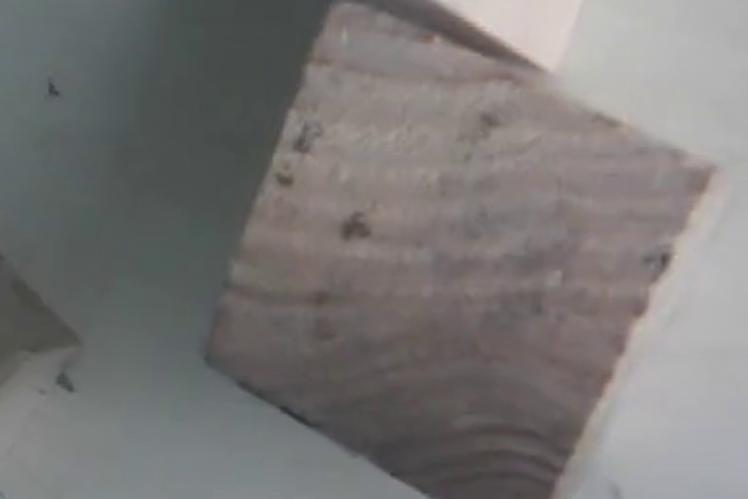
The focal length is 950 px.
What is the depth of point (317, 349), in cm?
11.6
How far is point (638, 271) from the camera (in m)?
0.103
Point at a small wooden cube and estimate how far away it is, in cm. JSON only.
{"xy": [460, 234], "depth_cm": 10.8}
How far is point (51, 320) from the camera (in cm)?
18.9
